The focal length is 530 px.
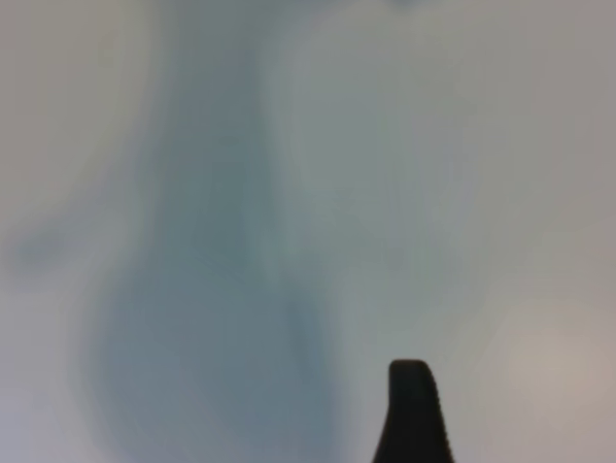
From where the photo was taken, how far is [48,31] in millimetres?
262

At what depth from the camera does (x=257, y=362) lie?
0.28 metres

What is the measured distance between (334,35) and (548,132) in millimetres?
114

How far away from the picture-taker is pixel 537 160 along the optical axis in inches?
10.24

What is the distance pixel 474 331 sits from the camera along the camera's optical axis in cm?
27.7

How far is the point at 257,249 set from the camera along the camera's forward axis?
10.86 inches

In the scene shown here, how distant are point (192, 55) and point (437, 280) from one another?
0.17m

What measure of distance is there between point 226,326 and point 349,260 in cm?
7.4

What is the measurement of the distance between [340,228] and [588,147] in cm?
12.7

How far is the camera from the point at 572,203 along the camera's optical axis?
262 millimetres

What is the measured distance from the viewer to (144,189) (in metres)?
0.27

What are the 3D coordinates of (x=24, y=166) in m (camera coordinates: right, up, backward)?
(-0.144, 0.033, -0.274)

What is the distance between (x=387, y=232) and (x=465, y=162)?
0.05m

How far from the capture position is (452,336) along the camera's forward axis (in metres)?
0.28

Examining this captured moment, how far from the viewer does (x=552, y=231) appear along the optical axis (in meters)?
0.27

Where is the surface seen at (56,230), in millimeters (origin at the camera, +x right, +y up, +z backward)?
(-129, 1, -278)

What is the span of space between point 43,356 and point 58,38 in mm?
163

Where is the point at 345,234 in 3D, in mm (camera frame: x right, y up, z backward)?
(19, -2, -271)
